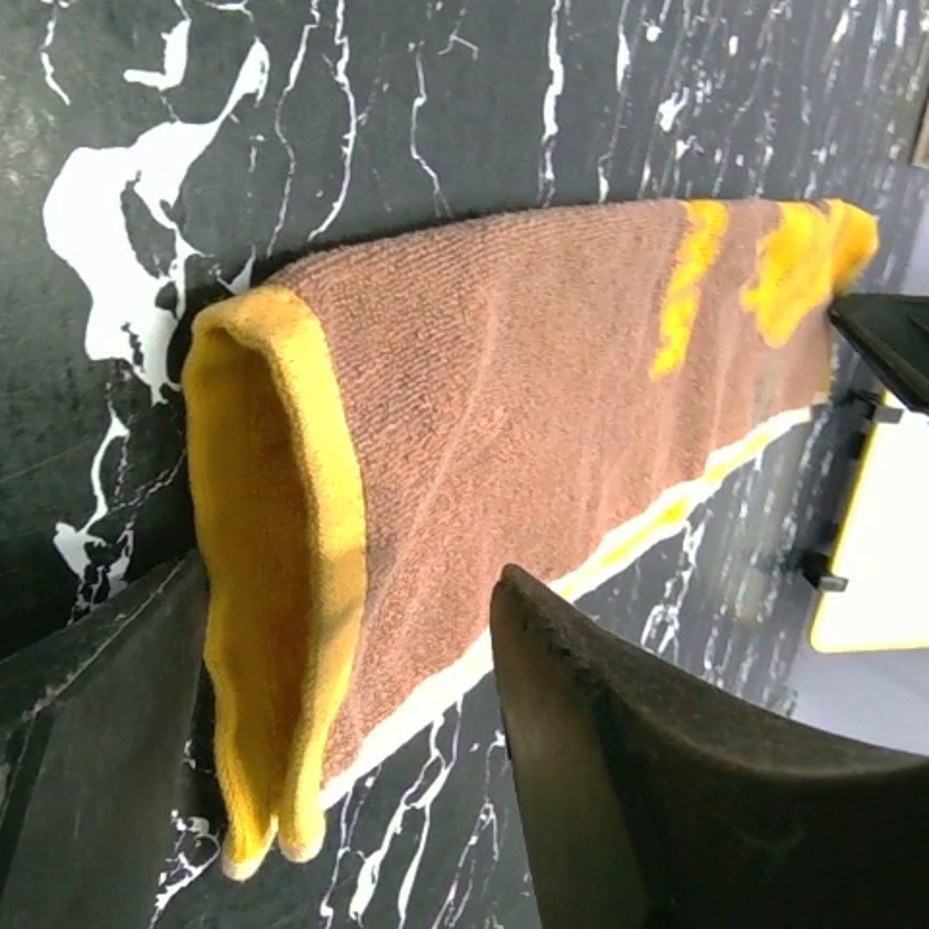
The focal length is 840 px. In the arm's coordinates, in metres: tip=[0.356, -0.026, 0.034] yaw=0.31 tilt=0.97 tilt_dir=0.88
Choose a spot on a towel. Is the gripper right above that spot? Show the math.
Towel: at (477, 388)
Going straight down, the gripper lands at: (329, 573)
Offset right in the image ~ 0.065 m
Offset up in the image ~ 0.017 m
Image right, in the arm's axes = (cos(yaw), sin(yaw)) = (cos(0.31), sin(0.31)) = (0.952, 0.305)
Image up, in the arm's axes = (-sin(yaw), cos(yaw)) = (-0.305, 0.952)
Move = offset right * image right + offset up * image up = 0.065 * (0.952, 0.305) + 0.017 * (-0.305, 0.952) = (0.057, 0.036) m
Goal = tip + move = (0.356, -0.026) + (0.057, 0.036) = (0.413, 0.010) m
Distance to move = sqrt(0.057**2 + 0.036**2) = 0.067 m
Lined up (within 0.02 m)? 0.067 >= 0.02, so no
